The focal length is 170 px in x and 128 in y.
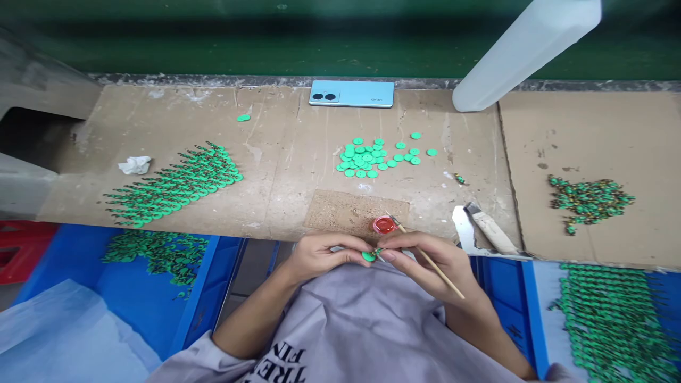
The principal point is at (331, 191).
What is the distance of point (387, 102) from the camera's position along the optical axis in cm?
32.1

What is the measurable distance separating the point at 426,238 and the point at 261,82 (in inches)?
18.71

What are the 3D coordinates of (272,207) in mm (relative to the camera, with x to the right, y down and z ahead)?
(-103, 37, 295)

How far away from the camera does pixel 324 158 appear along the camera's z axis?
31.1 centimetres

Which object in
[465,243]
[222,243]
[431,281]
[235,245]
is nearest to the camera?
[431,281]

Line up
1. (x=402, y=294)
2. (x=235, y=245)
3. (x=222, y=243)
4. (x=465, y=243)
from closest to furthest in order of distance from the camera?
(x=465, y=243) → (x=402, y=294) → (x=222, y=243) → (x=235, y=245)

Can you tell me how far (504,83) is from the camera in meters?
0.246

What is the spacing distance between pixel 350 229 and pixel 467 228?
188 mm

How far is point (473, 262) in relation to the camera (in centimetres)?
47.7

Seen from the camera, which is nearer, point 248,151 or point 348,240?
point 348,240

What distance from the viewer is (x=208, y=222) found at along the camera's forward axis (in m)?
0.293

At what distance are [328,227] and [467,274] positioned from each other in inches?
7.08

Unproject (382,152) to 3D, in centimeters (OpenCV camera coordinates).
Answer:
(9.2, -9.2, 30.5)

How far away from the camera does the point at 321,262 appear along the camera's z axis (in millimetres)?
207

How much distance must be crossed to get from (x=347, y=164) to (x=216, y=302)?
590 mm

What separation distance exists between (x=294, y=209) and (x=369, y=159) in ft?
0.579

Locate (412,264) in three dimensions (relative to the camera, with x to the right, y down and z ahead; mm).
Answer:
(84, 101, 175)

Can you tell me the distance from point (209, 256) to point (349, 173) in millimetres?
401

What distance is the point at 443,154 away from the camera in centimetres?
30.1

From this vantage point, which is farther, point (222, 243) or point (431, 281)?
point (222, 243)

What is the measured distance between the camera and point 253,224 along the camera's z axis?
0.949ft

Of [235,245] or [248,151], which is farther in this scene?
[235,245]

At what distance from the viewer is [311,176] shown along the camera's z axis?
30.4 centimetres
